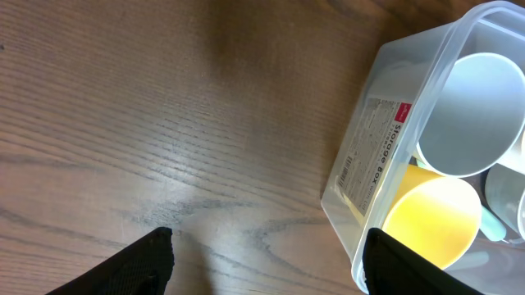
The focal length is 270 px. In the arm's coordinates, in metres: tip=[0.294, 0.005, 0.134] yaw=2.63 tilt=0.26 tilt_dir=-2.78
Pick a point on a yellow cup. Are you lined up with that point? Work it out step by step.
Yellow cup: at (432, 221)
Where the gripper would land: (235, 144)
Offset right in the picture ≈ 0.145 m
Offset up in the picture ≈ -0.049 m
Picture right, in the arm's axes = (cos(yaw), sin(yaw)) = (cos(2.63), sin(2.63)) = (-0.872, 0.490)
Picture up, in the arm's axes = (-sin(yaw), cos(yaw)) = (-0.490, -0.872)
Move = offset right × picture right + offset up × picture up = 0.145 × (-0.872, 0.490) + (-0.049) × (-0.490, -0.872) = (-0.102, 0.114) m
Goal = tip + move = (0.294, 0.005) + (-0.102, 0.114) = (0.192, 0.119) m
Length of the move = √((-0.102)² + 0.114²) = 0.153 m
Lined up (within 0.02 m)? 0.153 ≥ 0.02, so no
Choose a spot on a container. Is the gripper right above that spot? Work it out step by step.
Container: at (398, 98)
Where the gripper would land: (235, 144)
Offset right in the picture ≈ 0.104 m
Offset up in the picture ≈ 0.044 m
Picture right, in the arm's axes = (cos(yaw), sin(yaw)) = (cos(2.63), sin(2.63)) = (-0.872, 0.490)
Picture up, in the arm's axes = (-sin(yaw), cos(yaw)) = (-0.490, -0.872)
Move = offset right × picture right + offset up × picture up = 0.104 × (-0.872, 0.490) + 0.044 × (-0.490, -0.872) = (-0.112, 0.013) m
Goal = tip + move = (0.294, 0.005) + (-0.112, 0.013) = (0.182, 0.018) m
Length of the move = √((-0.112)² + 0.013²) = 0.113 m
Lined up (within 0.02 m)? 0.113 ≥ 0.02, so no
